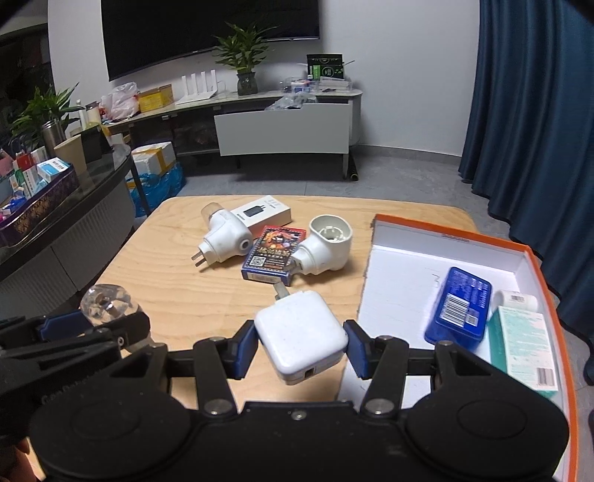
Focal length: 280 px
> Camera-to-spot at 177,106 range, in mm? Format: JSON
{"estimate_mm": 1213}
> Give me the range from the camera to the spot at 228,55. Give it in mm. Format: JSON
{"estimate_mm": 1062}
> is the spot at 454,441 further away than 22 millimeters from cam
Format: JSON
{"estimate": true}
> What distance is the spot at 473,77 from the camera at, in mm? Format: JSON
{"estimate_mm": 1082}
> Give the depth of the spot at 475,96 relative to the camera. Give it in mm. Format: JSON
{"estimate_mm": 1060}
> What depth would a depth sensor at the camera report for the spot at 368,36, in mm? Format: JSON
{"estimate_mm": 1080}
